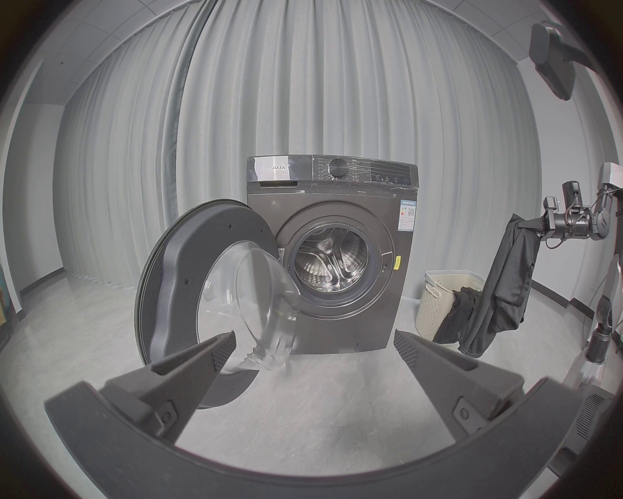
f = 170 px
Now determine: point (250, 238) or point (399, 323), which is farther from the camera? Tell me briefly.
Answer:
Point (399, 323) sits farther back.
Give the depth of point (203, 350) relative to the camera. Tell me briefly.
Answer:
That's 6.7 cm.
Can you tell me which is farther away, point (223, 218) or point (421, 185)? Tell me briefly.
Answer:
That's point (421, 185).
Along the viewing direction, how far away is point (317, 120)? Tell me briefly.
Answer:
The camera is 85.2 cm from point (317, 120).
Please give distance of point (250, 238) from point (399, 323). Tell me briefly.
Answer:
I get 100.2 cm.
